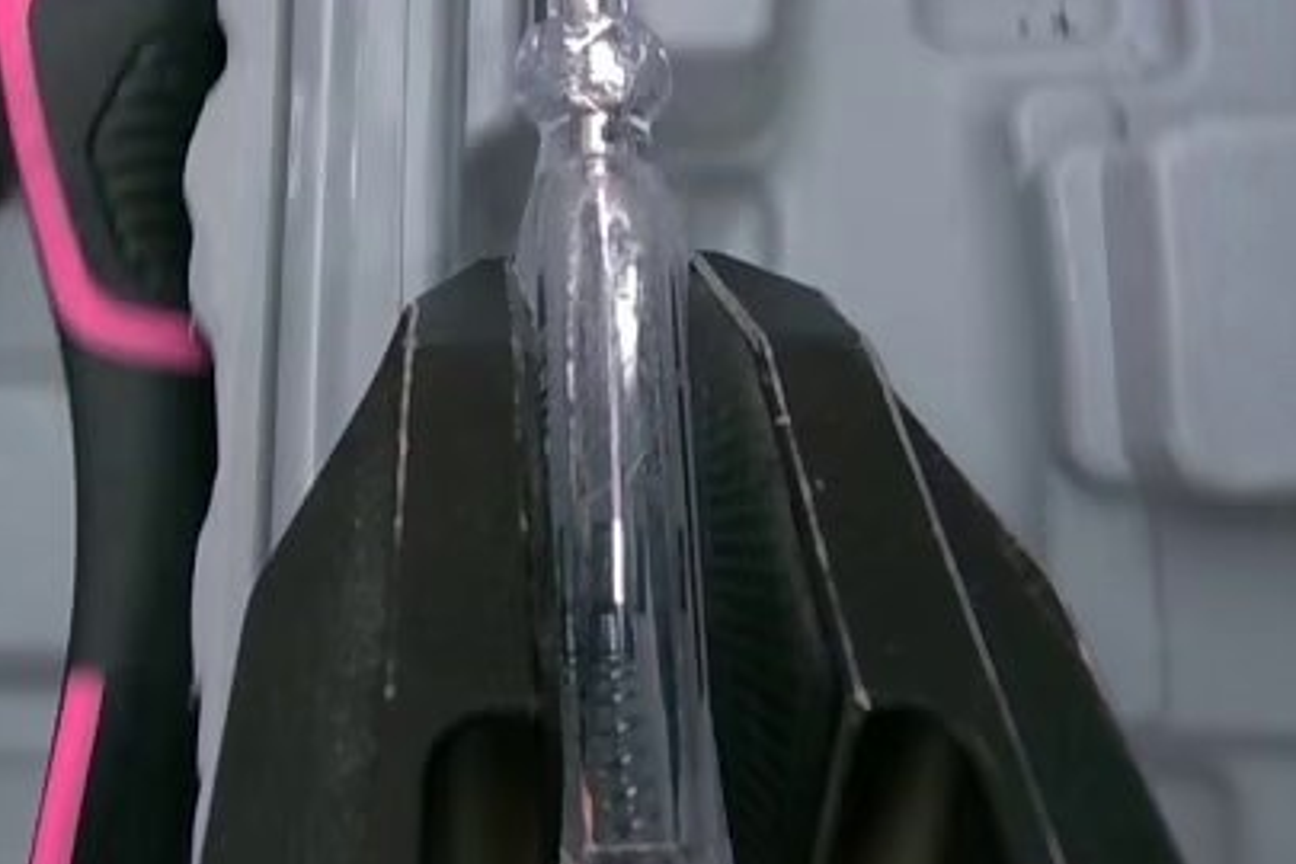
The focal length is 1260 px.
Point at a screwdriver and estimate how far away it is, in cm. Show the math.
Pixel: (603, 264)
Edges: (516, 270), (685, 261)
Apparent size = √((685 - 516)² + (270 - 261)²) = 169 px
True size ≈ 1.4 cm
Depth = focal length · true size / apparent size = 1260 · 1.4 / 169 = 10.4 cm
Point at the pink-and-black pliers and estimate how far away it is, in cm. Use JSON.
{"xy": [91, 24], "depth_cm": 12.0}
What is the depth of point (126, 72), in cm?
11.9
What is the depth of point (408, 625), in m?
0.060
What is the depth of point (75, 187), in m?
0.118
